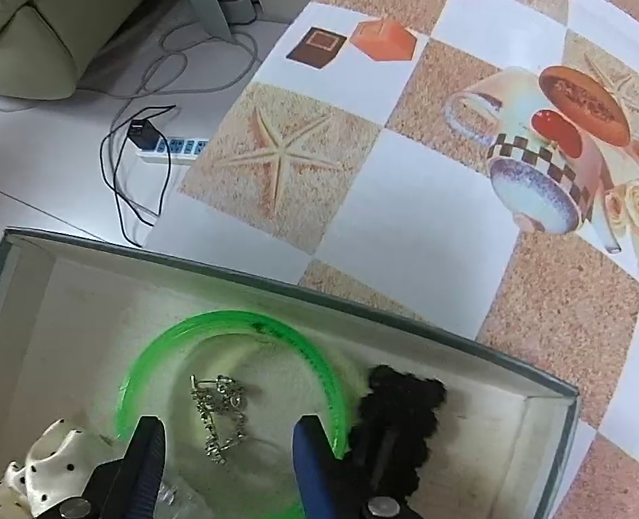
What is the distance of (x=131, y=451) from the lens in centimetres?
8.7

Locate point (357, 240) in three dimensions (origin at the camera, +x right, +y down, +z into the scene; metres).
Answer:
(0.014, -0.007, 0.155)

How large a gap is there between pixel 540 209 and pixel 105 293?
0.593 ft

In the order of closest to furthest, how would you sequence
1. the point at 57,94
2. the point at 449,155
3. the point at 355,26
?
the point at 449,155 < the point at 355,26 < the point at 57,94

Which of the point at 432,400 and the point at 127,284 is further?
the point at 127,284

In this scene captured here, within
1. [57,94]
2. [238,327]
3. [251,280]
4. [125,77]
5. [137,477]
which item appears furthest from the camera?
[125,77]

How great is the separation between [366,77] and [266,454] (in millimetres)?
160

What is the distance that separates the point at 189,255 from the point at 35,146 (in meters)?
1.061

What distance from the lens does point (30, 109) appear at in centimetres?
95.4

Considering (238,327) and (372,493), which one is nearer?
(372,493)

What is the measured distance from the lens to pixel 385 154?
165mm

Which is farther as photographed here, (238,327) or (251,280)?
(238,327)

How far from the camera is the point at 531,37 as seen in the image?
0.179m

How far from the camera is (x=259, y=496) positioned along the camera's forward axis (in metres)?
0.127

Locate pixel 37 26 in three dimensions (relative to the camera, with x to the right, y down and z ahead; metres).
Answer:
(-0.458, -0.446, 0.538)

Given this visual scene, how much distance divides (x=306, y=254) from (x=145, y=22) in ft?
3.818

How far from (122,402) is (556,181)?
7.56 inches

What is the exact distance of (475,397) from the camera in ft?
0.438

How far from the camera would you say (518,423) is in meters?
0.130

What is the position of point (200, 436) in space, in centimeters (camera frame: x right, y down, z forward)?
(-4.0, 6.2, 13.3)

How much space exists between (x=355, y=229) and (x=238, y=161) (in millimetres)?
56

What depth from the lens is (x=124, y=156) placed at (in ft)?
2.772

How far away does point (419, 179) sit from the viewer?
16.1 centimetres
